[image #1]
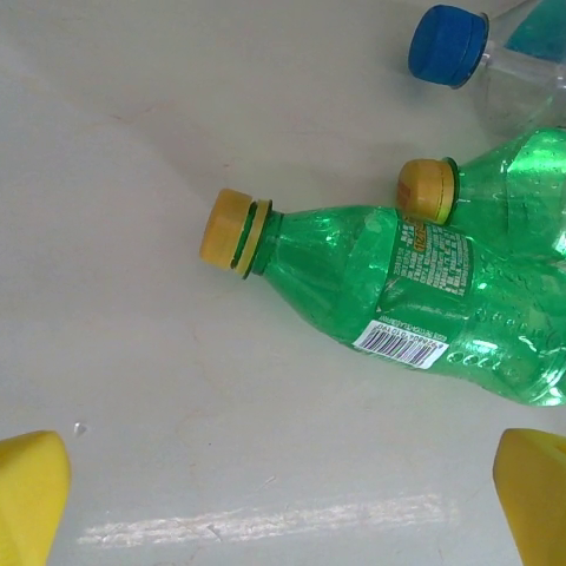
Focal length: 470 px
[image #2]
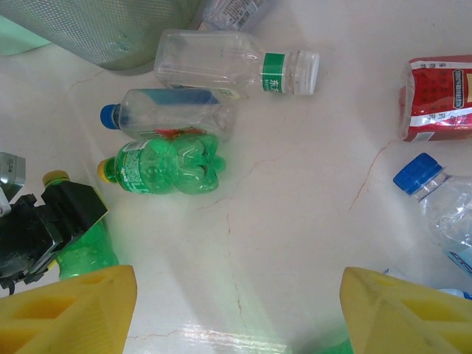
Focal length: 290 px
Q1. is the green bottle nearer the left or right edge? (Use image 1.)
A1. Right

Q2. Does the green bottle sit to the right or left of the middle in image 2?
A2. Left

